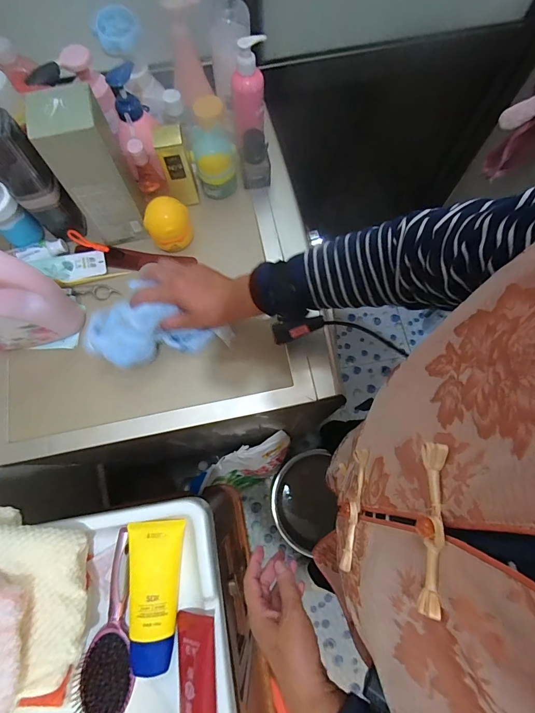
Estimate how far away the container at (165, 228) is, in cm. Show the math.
Endpoints: (168, 196), (168, 253)
Physical span ≈ 9.1 cm
Apparent span = 253 - 196 = 57 px
Focal length ≈ 360 px
Depth = focal length * physical span / apparent span = 360 * 9.1 / 57 = 57.5 cm
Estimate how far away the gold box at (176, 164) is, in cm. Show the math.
Endpoints: (163, 124), (188, 206)
Physical span ≈ 13.5 cm
Apparent span = sqrt((188 - 163)^2 + (206 - 124)^2) = 86 px
Depth = focal length * physical span / apparent span = 360 * 13.5 / 86 = 56.5 cm
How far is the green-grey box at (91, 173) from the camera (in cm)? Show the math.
Endpoints: (47, 88), (128, 242)
Physical span ≈ 24.9 cm
Apparent span = sqrt((128 - 47)^2 + (242 - 88)^2) = 174 px
Depth = focal length * physical span / apparent span = 360 * 24.9 / 174 = 51.5 cm
